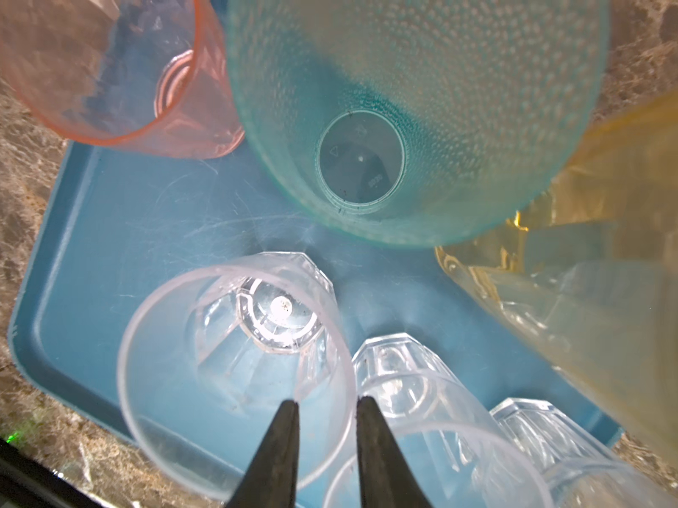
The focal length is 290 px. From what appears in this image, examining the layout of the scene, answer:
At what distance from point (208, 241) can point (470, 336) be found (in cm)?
17.9

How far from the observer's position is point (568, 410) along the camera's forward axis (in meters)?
0.196

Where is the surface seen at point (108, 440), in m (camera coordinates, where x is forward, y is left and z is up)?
(0.214, 0.179, -0.136)

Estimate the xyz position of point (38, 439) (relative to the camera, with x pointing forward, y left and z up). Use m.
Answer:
(0.216, 0.237, -0.136)

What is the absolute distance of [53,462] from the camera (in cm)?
21.9

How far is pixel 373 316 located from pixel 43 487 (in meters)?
0.294

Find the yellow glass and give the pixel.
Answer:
[582,263]

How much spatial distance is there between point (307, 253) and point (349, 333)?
5.7cm

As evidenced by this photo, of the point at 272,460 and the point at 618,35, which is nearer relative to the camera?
the point at 272,460

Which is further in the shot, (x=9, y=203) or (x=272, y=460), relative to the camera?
(x=9, y=203)

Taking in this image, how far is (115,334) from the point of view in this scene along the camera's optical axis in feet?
0.635

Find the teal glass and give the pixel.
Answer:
(428, 110)

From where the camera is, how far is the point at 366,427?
0.079 m

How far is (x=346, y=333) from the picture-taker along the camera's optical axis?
18.8cm

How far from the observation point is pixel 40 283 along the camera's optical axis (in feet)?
0.610

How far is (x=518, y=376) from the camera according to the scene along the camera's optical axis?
0.193 meters

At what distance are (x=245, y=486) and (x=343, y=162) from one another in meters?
0.151

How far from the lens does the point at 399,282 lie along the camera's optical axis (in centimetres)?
18.3

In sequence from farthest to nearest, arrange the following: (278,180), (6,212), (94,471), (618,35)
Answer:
(94,471)
(6,212)
(618,35)
(278,180)
